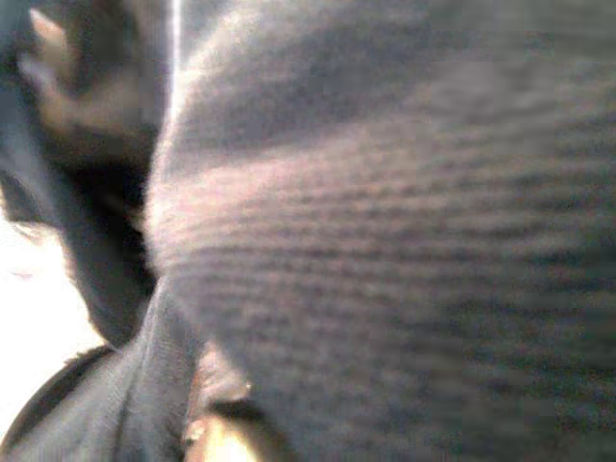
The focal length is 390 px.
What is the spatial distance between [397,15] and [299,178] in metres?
0.035

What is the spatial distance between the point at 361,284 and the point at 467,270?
1.7 cm

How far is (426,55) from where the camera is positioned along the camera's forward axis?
67 millimetres

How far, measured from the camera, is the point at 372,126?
72 mm

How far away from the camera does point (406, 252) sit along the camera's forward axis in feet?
0.207

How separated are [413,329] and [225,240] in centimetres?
3.8

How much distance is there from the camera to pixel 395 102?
72 millimetres

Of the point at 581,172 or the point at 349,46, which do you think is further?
the point at 349,46

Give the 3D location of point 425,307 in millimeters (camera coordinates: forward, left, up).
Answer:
(61, -19, -13)

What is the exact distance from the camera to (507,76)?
0.062 meters

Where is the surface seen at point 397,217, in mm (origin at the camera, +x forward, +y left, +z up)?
(64, -15, 2)

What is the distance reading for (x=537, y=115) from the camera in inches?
2.32

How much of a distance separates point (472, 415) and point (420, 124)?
47 millimetres

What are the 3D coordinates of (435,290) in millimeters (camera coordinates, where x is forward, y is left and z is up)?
(61, -20, -10)

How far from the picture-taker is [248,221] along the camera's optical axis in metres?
0.074

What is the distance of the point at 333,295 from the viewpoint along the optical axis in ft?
0.217

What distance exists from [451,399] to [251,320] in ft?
0.116

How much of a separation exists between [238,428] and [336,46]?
76 millimetres

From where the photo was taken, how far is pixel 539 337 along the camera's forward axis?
0.182 feet

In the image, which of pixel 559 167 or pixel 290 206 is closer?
pixel 559 167
